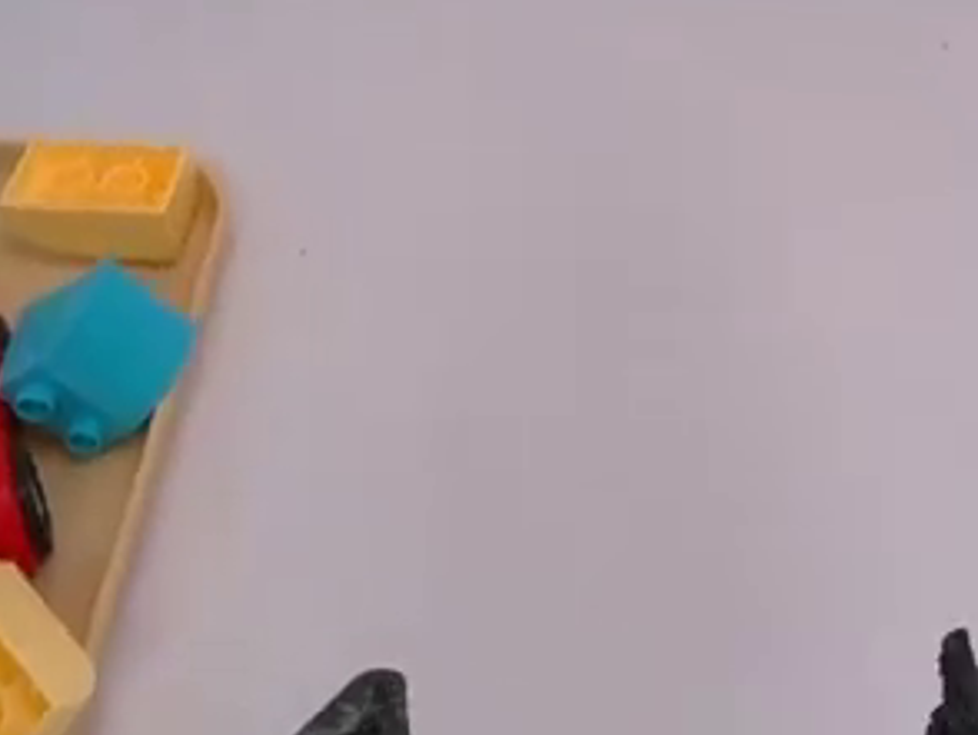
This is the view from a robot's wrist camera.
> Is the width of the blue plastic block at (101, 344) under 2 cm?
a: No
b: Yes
a: No
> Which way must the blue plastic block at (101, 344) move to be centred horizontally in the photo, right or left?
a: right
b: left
a: right
